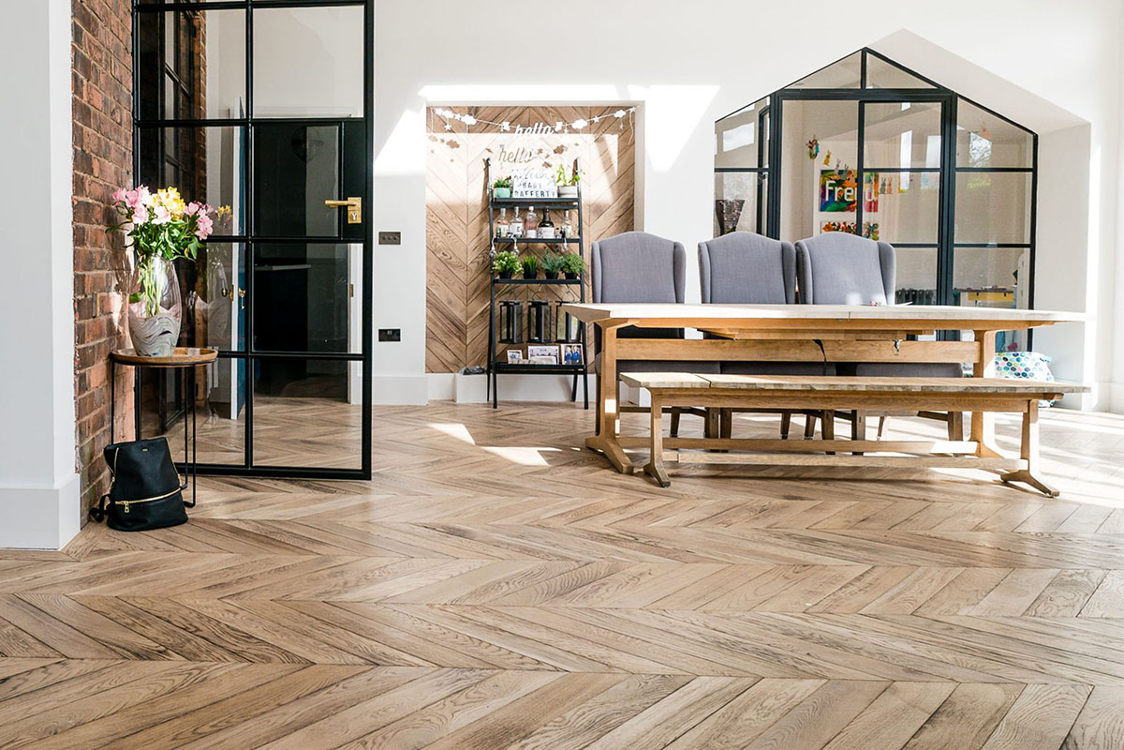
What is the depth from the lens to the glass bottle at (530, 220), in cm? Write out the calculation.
Opposite edges: (532, 206), (530, 238)
True size parallel to the image plane ~ 24.3 cm
Size in pixels = sqrt((532 - 530)**2 + (238 - 206)**2) = 32 px
Focal length ~ 970 px
Depth = focal length * true size / size in pixels = 970 * 24.3 / 32 = 736.6 cm
